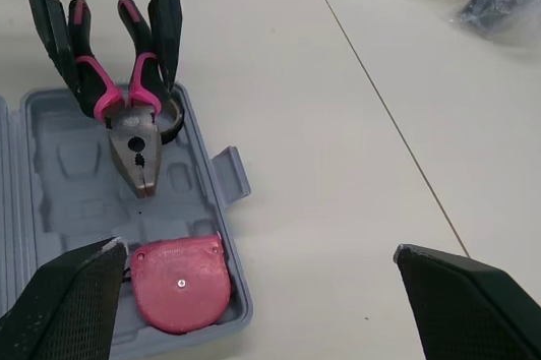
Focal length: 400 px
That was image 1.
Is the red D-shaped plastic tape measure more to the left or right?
left
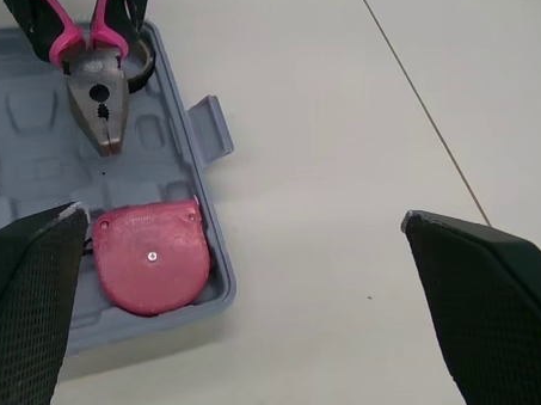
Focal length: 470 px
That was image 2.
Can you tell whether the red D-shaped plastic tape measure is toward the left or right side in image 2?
left
